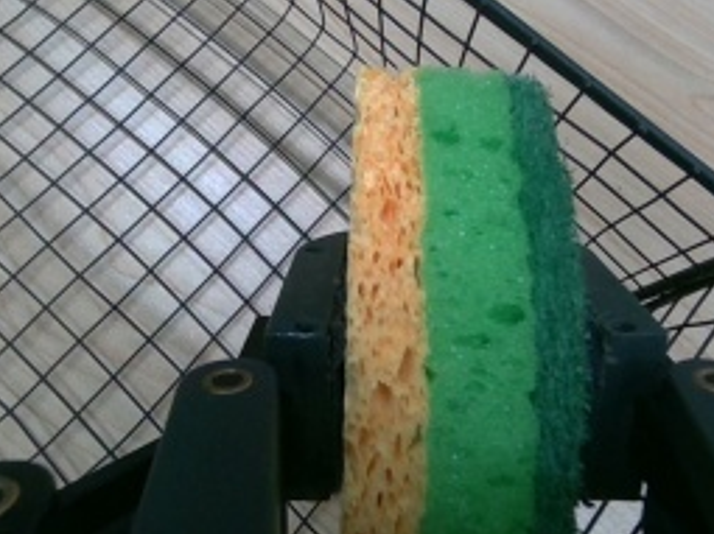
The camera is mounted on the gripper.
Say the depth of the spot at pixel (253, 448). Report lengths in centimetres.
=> 6.2 centimetres.
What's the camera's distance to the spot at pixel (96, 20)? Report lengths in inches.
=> 7.6 inches.
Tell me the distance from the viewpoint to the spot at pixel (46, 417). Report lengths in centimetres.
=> 16.2 centimetres.
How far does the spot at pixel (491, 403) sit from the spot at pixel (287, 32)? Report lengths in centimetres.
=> 16.1 centimetres.
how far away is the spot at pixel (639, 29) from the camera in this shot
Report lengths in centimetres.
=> 19.9 centimetres.
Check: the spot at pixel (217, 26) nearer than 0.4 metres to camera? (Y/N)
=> Y.
